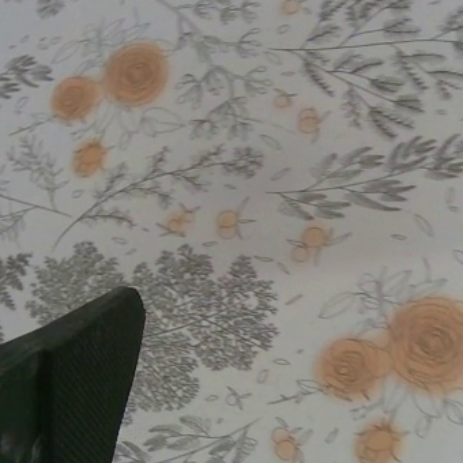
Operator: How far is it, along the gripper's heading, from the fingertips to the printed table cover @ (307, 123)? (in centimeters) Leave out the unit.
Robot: 14.7
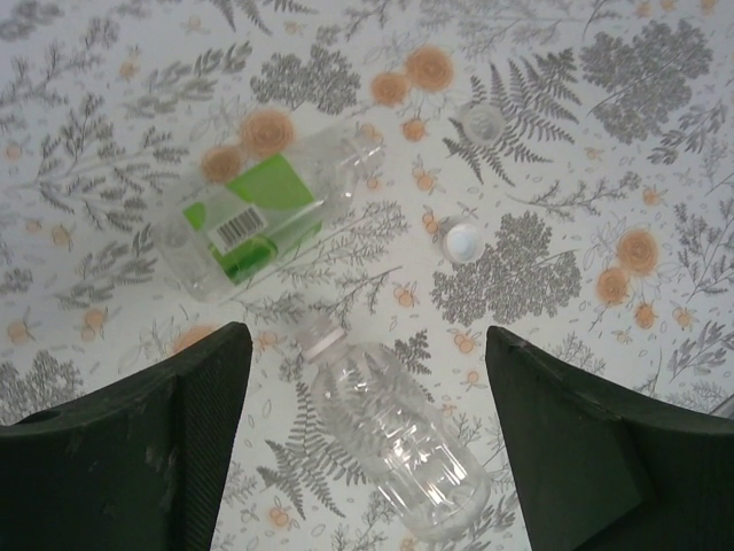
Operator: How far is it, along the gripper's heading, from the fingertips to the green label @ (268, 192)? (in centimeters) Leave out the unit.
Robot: 13.7
